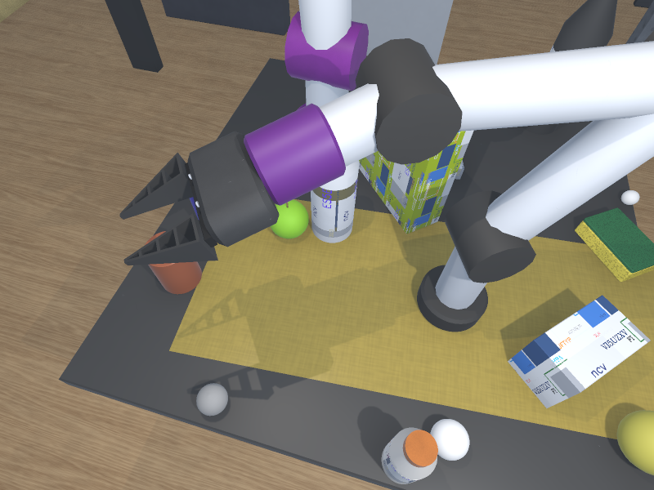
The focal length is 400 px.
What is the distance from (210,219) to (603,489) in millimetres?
514

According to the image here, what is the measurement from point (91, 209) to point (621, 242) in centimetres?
164.5

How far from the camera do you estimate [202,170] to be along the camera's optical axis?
0.323 meters

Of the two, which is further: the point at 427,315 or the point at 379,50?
the point at 427,315

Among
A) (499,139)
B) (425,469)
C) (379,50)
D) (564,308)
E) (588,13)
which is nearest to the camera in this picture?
(379,50)

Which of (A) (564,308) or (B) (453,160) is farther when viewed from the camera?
(A) (564,308)

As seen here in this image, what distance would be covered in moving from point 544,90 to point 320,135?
169mm

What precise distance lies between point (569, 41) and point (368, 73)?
0.518m

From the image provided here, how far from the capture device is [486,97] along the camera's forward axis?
29.8 centimetres

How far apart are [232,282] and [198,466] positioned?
72.5 centimetres

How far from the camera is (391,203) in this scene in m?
0.645

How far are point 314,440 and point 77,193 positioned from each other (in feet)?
5.028

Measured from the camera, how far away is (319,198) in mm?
549

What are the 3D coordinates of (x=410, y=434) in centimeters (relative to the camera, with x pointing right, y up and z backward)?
(7.8, -17.7, -36.9)

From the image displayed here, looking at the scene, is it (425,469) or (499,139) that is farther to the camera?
(499,139)

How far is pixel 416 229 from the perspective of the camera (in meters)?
0.640

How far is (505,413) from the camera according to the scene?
485 millimetres

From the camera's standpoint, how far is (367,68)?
1.076 feet

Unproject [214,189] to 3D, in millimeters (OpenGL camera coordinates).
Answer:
(-87, 44, -307)

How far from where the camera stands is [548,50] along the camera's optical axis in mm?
2205

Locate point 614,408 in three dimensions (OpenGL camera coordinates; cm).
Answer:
(35.6, -20.3, -49.0)

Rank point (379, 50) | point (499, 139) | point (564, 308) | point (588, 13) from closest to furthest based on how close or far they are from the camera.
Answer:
1. point (379, 50)
2. point (564, 308)
3. point (588, 13)
4. point (499, 139)

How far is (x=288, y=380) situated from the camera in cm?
50.4
